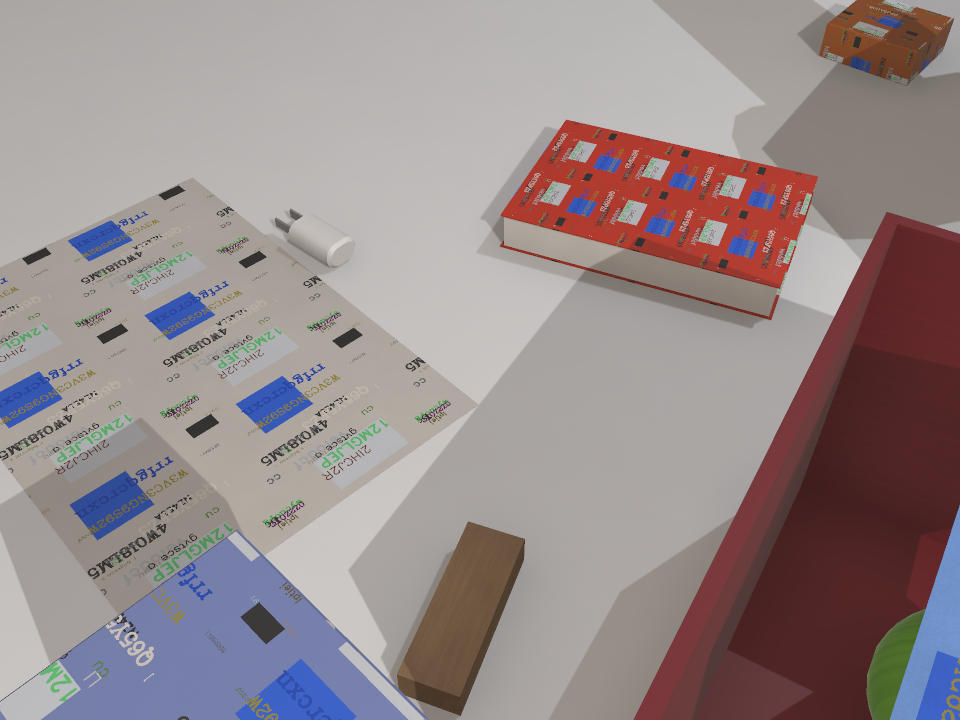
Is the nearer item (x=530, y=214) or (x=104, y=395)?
(x=104, y=395)

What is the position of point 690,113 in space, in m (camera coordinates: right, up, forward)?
(0.161, 0.188, 0.755)

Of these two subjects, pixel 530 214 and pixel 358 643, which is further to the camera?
pixel 530 214

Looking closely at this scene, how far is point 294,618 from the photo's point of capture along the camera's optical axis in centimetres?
22.8

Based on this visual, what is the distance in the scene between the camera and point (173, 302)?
0.609 metres

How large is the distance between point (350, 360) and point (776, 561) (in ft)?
0.844

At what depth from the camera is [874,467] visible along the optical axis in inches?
18.53

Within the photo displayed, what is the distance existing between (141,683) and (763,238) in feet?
1.589

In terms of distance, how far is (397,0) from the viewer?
0.889 meters

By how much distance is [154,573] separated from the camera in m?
0.474

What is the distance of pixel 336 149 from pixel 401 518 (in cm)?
33.4

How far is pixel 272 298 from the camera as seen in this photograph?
61.1 cm

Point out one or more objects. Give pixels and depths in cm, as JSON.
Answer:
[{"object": "box", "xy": [886, 38], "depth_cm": 77.4}, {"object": "block", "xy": [461, 618], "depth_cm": 43.6}]

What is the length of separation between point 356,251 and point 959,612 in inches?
17.52

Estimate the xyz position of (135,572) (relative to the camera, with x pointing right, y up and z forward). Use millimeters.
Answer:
(-165, -102, 474)

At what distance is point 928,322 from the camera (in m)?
0.405

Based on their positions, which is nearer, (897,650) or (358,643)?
(897,650)

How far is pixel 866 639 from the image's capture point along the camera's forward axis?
1.456 feet
